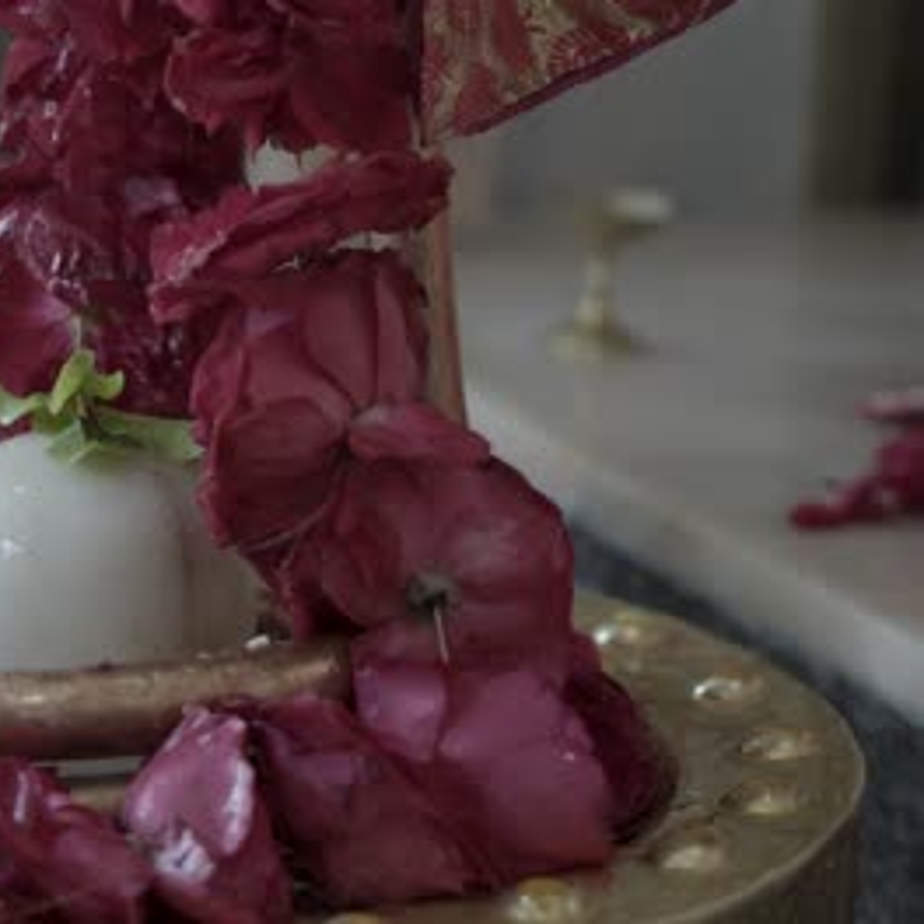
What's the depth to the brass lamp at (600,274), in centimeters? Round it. 227 cm
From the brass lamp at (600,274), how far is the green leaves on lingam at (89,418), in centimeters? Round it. 108 cm
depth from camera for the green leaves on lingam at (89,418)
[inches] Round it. 48 in
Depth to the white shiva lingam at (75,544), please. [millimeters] 1209 mm
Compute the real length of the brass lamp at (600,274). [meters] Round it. 0.09 m
